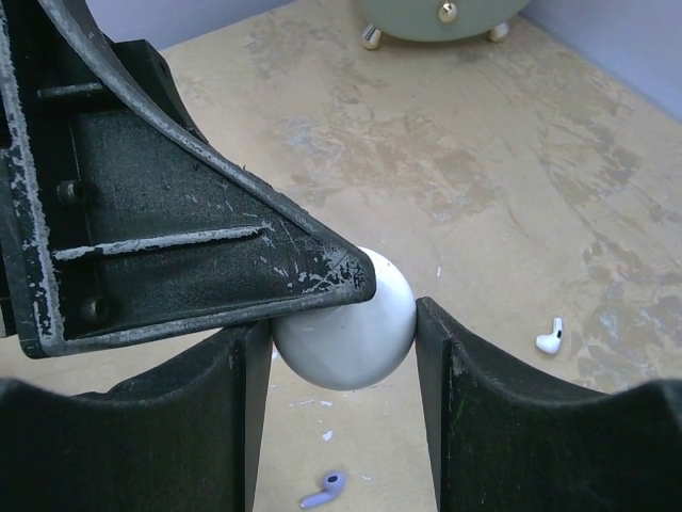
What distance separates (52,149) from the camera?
0.101m

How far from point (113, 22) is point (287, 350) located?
53.5 cm

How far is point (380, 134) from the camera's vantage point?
431 mm

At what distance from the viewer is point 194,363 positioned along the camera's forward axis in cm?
8.8

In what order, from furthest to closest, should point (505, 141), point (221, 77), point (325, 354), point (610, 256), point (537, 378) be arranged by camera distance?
1. point (221, 77)
2. point (505, 141)
3. point (610, 256)
4. point (325, 354)
5. point (537, 378)

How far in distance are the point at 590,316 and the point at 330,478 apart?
0.236 m

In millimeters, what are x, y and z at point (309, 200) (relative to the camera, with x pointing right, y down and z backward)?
(-36, -57, -391)

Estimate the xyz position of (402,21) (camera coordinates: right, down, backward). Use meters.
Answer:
(0.059, -0.262, -0.454)

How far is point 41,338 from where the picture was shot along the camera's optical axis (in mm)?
96

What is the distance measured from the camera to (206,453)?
0.076 metres

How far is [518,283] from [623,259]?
0.325 ft

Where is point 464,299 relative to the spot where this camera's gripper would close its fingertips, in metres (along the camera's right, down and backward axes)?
(0.096, 0.015, -0.191)

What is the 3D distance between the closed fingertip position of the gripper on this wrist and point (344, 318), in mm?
18

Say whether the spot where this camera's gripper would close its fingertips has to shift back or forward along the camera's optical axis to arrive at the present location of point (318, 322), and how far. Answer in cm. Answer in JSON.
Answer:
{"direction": "back", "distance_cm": 1.8}

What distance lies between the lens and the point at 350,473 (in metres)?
0.280

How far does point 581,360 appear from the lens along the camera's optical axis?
31.5 centimetres

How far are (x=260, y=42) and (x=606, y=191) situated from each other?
1.391 ft

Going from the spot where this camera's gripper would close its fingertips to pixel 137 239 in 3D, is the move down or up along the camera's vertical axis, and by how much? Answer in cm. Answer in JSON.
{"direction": "up", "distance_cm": 2.2}

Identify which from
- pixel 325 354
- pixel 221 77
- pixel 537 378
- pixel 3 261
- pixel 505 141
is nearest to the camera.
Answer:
pixel 537 378

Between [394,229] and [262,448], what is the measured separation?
0.206 m

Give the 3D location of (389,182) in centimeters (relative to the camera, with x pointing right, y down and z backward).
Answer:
(3.9, -7.5, -40.0)

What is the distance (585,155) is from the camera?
0.417 m

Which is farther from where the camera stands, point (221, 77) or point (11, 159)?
point (221, 77)

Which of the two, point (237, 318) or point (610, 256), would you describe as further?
point (610, 256)

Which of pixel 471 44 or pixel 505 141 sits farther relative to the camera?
pixel 471 44

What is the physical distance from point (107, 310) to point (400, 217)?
299mm

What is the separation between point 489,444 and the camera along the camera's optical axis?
0.231ft
